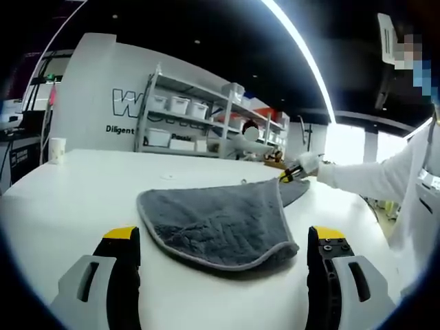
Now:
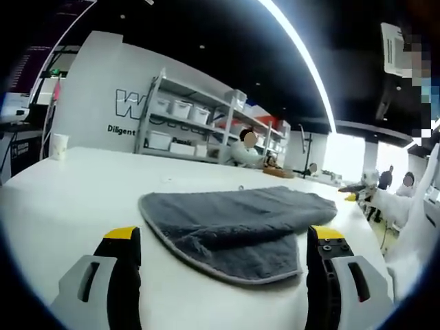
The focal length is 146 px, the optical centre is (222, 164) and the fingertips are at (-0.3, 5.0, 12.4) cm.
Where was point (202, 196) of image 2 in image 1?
[202, 191]
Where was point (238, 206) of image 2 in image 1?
[240, 200]
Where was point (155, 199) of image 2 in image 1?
[154, 195]
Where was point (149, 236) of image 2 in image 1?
[147, 235]
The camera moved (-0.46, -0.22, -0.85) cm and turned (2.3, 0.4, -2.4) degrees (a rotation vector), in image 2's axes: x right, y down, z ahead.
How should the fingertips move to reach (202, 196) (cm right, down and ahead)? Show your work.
In image 1: (202, 191)
Lens distortion: small
Corrected for the turn = (202, 191) rotated by (-2.3, -0.4, 2.4) degrees = (200, 196)
Disparity in x = 200 - 202 = -2 px, too small to triangulate
Estimated depth ≈ 34.1 cm
Right of the camera ≈ -4.9 cm
Down from the camera ≈ 7.5 cm
Offset = (right, down, depth) - fingertips = (-4.9, 7.5, 34.1) - (-0.3, 5.0, 12.4) = (-4.6, 2.5, 21.7) cm
If I closed now, would that point be between the fingertips? no
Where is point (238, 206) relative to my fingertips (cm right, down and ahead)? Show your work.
In image 1: (240, 200)
Lens distortion: small
Corrected for the turn = (240, 200) rotated by (-2.3, -0.4, 2.4) degrees = (237, 207)
Disparity in x = 237 - 238 = -1 px, too small to triangulate
Estimated depth ≈ 31.9 cm
Right of the camera ≈ 3.6 cm
Down from the camera ≈ 9.4 cm
Offset = (right, down, depth) - fingertips = (3.6, 9.4, 31.9) - (-0.3, 5.0, 12.4) = (3.9, 4.4, 19.5) cm
If I closed now, would that point be between the fingertips? no
